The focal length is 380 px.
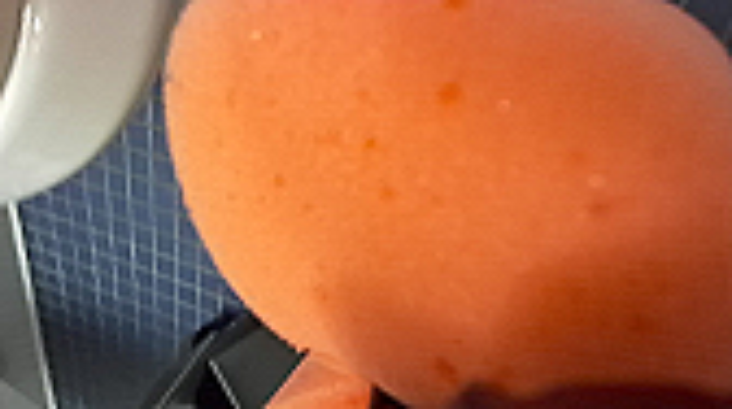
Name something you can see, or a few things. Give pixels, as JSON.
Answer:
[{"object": "floor tiles", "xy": [111, 284]}, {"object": "toilet", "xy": [54, 89]}, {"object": "sponge", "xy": [459, 197]}]

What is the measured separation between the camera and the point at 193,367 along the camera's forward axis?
473mm
